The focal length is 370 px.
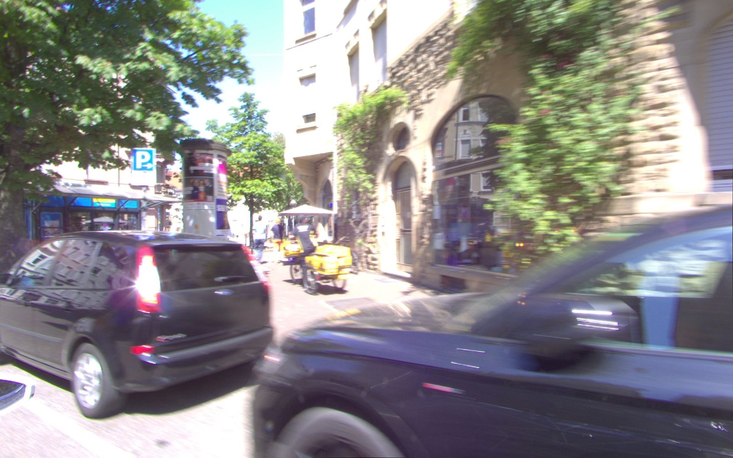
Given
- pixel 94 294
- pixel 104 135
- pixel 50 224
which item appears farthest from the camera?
pixel 50 224

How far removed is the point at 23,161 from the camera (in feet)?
25.0

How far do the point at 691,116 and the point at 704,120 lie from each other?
0.14 meters

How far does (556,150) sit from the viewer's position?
5.26m

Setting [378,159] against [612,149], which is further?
[378,159]

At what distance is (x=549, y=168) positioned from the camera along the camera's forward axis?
4.99 m

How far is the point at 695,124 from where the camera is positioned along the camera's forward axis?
4354mm

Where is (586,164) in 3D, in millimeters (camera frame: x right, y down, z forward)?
(2948, -924, 5028)

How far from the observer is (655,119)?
456cm

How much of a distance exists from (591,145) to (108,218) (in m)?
17.9

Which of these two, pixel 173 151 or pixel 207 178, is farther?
pixel 207 178

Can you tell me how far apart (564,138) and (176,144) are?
7768 mm

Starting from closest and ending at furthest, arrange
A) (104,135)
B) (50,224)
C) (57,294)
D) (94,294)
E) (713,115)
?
(94,294) < (57,294) < (713,115) < (104,135) < (50,224)

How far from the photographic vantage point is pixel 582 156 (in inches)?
185

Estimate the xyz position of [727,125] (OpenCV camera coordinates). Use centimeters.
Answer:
(420, -124, 437)

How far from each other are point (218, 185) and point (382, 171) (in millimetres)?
5210

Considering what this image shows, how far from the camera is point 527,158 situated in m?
5.24

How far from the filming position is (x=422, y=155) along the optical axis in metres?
9.14

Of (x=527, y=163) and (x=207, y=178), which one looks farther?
(x=207, y=178)

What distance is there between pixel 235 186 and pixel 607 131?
67.5ft

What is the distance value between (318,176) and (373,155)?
581 centimetres

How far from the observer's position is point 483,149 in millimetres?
10319

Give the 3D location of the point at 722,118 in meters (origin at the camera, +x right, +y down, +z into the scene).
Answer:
(4.17, -1.33, 4.40)
